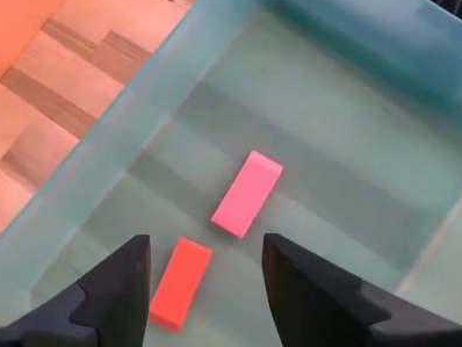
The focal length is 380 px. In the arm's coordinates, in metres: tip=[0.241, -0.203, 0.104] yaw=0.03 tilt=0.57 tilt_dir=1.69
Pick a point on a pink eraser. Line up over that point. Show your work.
Pink eraser: pixel (247, 193)
Going straight down, the gripper lands at: (205, 256)
Offset right in the image: about 0.025 m
Offset up in the image: about 0.036 m
Image right, in the arm's axes = (cos(yaw), sin(yaw)) = (cos(0.03), sin(0.03)) = (1.000, 0.030)
Image up, in the arm's axes = (-sin(yaw), cos(yaw)) = (-0.030, 1.000)
Move = offset right * image right + offset up * image up = 0.025 * (1.000, 0.030) + 0.036 * (-0.030, 1.000) = (0.024, 0.037) m
Goal = tip + move = (0.241, -0.203) + (0.024, 0.037) = (0.265, -0.166) m
Distance to move = sqrt(0.024^2 + 0.037^2) = 0.044 m
Lined up before the move (within 0.02 m)? 0.044 >= 0.02, so no
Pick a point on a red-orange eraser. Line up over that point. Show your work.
Red-orange eraser: pixel (180, 282)
Going straight down, the gripper lands at: (205, 256)
Offset right in the image: about -0.014 m
Offset up in the image: about -0.015 m
Image right, in the arm's axes = (cos(yaw), sin(yaw)) = (cos(0.03), sin(0.03)) = (1.000, 0.030)
Image up, in the arm's axes = (-sin(yaw), cos(yaw)) = (-0.030, 1.000)
Move = offset right * image right + offset up * image up = -0.014 * (1.000, 0.030) + (-0.015) * (-0.030, 1.000) = (-0.014, -0.015) m
Goal = tip + move = (0.241, -0.203) + (-0.014, -0.015) = (0.227, -0.218) m
Distance to move = sqrt((-0.014)^2 + (-0.015)^2) = 0.021 m
Lined up before the move (within 0.02 m)? 0.021 >= 0.02, so no
